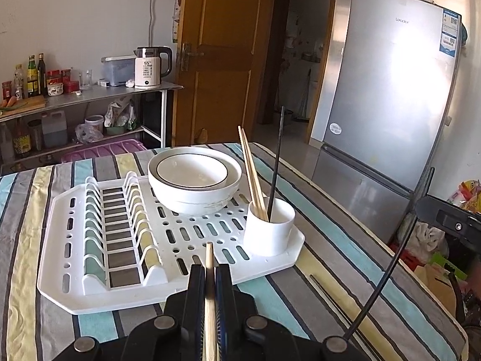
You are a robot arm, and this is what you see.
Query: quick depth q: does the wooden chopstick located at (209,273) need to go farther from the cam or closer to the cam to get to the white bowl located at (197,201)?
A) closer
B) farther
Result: B) farther
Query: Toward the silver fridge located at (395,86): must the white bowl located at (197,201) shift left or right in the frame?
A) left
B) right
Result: B) right
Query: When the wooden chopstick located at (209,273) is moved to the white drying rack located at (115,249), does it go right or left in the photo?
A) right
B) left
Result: B) left
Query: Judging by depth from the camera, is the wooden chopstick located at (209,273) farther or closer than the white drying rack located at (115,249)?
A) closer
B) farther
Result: A) closer
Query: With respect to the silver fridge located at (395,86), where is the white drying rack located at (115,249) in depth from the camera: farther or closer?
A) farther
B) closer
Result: B) closer
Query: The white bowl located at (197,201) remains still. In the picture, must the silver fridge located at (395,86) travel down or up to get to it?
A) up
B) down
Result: B) down
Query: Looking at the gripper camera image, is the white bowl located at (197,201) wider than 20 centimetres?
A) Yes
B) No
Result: B) No
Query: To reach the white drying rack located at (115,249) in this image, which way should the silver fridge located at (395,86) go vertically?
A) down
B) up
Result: A) down
